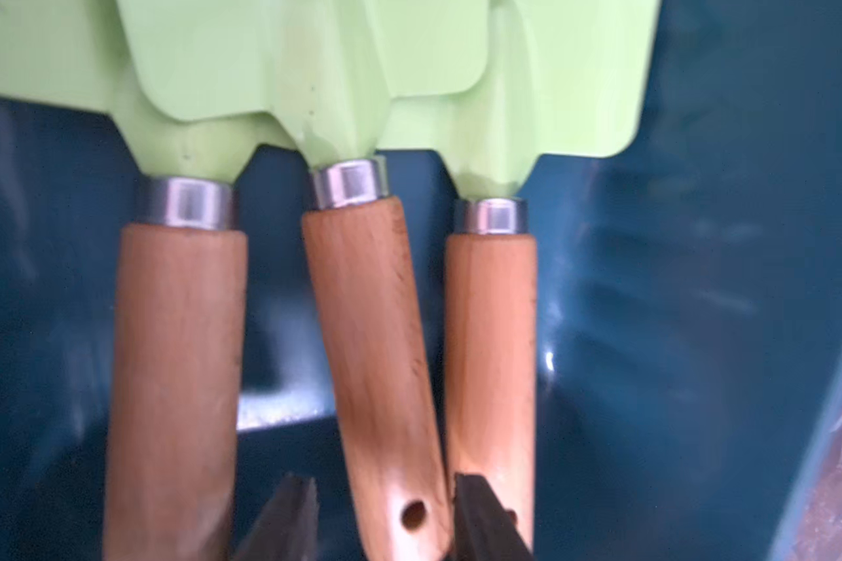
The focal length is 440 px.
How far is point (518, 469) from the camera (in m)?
0.11
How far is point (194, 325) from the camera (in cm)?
7.6
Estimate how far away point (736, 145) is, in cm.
9.5
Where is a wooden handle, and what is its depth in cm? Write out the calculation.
Location: (357, 239)
Endpoints: (335, 399), (429, 382)
Apparent size = sqrt((429 - 335)**2 + (399 - 382)**2) = 96 px
Physical size ~ 2.1 cm
Depth = focal length * physical size / apparent size = 440 * 2.1 / 96 = 9.6 cm
